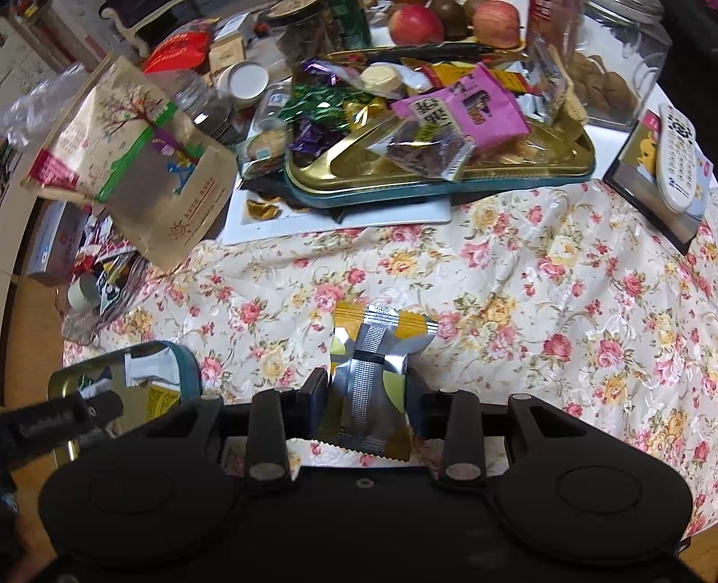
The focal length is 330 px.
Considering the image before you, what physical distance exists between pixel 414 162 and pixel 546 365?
0.186 m

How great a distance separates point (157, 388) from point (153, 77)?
1.185ft

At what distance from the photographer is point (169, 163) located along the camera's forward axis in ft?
0.913

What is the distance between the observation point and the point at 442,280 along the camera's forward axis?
10.76 inches

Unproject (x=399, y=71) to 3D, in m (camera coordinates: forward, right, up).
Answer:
(0.259, 0.030, 0.208)

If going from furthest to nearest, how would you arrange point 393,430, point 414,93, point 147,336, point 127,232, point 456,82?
1. point 147,336
2. point 127,232
3. point 414,93
4. point 456,82
5. point 393,430

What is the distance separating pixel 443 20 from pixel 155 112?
37.5 cm

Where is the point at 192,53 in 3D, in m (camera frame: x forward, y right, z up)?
(0.369, -0.274, 0.381)

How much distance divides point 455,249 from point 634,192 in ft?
0.685

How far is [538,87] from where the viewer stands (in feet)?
0.837

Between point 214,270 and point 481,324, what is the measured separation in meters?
0.241

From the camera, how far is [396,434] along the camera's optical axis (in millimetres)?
133

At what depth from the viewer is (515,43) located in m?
0.316

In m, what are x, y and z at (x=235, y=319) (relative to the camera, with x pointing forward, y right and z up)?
(0.302, -0.125, -0.023)

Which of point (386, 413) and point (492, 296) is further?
point (492, 296)

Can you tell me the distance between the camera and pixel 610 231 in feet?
0.800

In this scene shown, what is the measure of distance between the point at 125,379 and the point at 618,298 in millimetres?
516

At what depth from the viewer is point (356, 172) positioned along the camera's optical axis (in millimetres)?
260

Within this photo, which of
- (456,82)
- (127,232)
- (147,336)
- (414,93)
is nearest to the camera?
(456,82)

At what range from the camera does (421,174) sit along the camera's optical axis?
242 millimetres

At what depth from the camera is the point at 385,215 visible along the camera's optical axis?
0.283 metres

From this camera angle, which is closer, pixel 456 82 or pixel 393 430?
pixel 393 430
